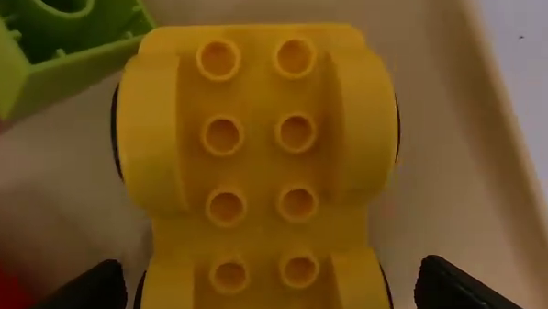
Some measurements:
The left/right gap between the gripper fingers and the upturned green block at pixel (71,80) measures 5 centimetres to the left.
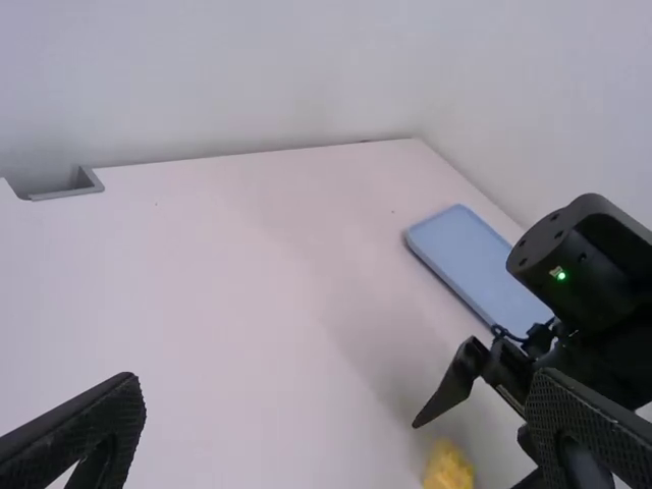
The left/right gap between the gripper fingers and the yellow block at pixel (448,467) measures 9 centimetres to the right.
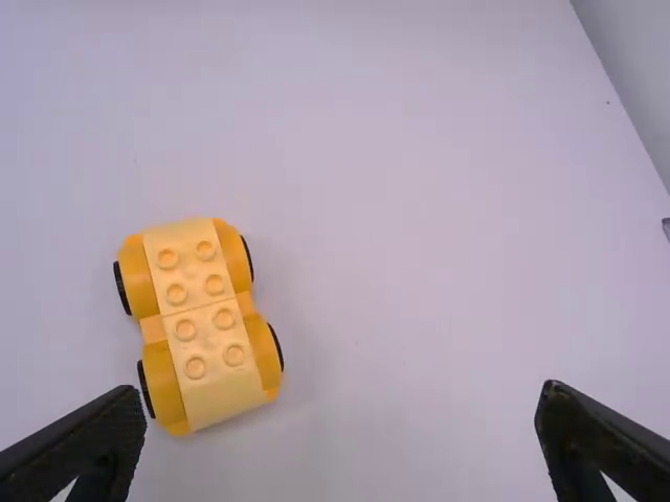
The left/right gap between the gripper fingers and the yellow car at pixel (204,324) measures 6 centimetres to the left.
